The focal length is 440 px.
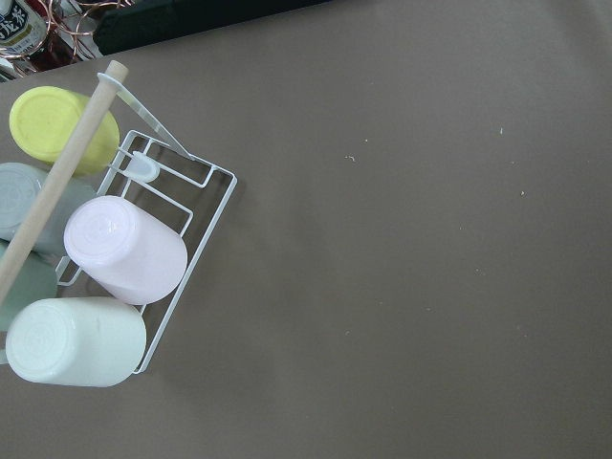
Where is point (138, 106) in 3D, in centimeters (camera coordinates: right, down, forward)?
(-13.5, -10.0, 35.6)

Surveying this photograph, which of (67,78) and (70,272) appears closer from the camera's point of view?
(70,272)

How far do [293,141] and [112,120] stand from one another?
0.598 ft

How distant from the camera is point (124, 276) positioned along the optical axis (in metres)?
0.330

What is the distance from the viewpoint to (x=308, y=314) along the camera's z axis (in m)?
0.456

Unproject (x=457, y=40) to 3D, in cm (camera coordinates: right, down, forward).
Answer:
(17.0, -21.6, 50.2)

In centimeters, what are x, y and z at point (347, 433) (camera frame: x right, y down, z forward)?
(4.0, 19.7, 43.5)

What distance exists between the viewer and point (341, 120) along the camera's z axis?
0.491 metres

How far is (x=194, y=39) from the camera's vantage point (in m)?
0.514

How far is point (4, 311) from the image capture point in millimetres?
332

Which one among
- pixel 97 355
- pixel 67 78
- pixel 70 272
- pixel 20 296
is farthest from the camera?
pixel 67 78

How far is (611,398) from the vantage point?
1.413 feet

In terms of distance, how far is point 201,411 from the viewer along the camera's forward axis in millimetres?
444

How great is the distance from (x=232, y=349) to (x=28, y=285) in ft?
0.636

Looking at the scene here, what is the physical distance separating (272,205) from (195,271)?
106 mm

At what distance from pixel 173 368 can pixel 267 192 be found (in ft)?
0.674

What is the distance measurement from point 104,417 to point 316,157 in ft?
1.131

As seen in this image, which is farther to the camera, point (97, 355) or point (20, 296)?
point (20, 296)

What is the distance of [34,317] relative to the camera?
0.303 m

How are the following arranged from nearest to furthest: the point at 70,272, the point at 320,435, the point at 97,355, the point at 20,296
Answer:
the point at 97,355
the point at 20,296
the point at 320,435
the point at 70,272

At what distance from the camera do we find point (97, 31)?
1.634 feet

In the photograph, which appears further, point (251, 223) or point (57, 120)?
point (251, 223)

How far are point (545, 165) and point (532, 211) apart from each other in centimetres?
5.3
